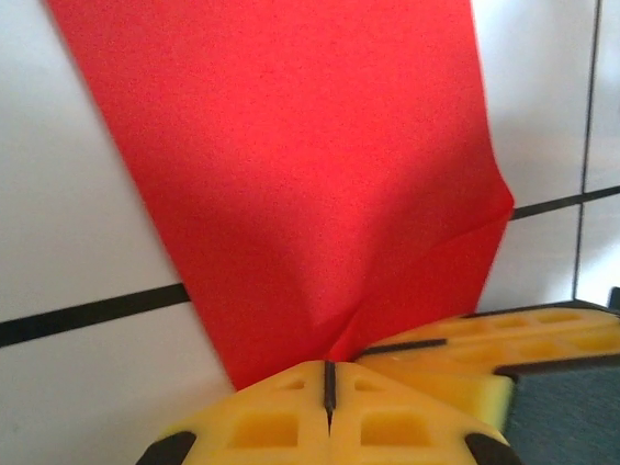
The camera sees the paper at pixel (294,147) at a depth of 9.0 centimeters.
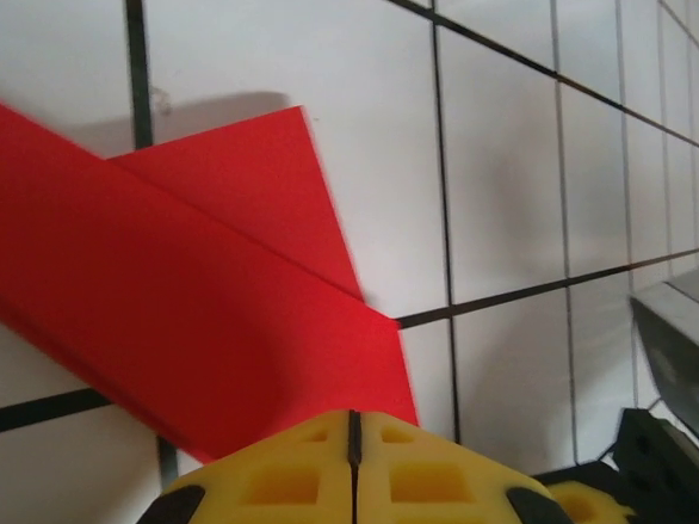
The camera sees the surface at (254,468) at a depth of 7.0 centimeters.
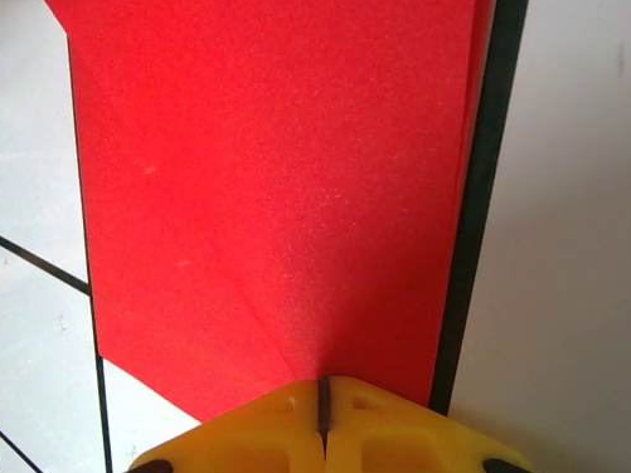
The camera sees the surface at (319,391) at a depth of 8.4 centimeters.
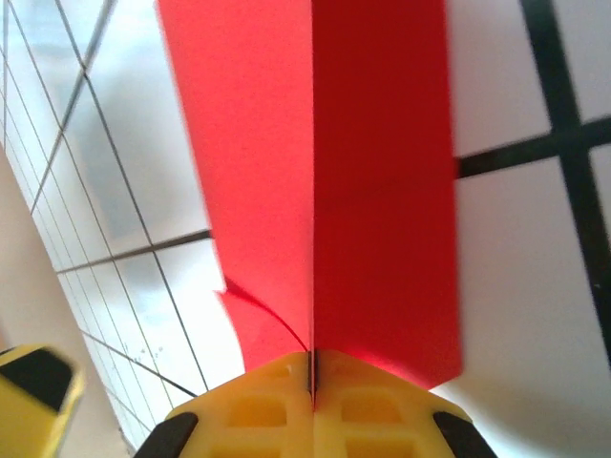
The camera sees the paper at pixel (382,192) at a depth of 7.8 centimeters.
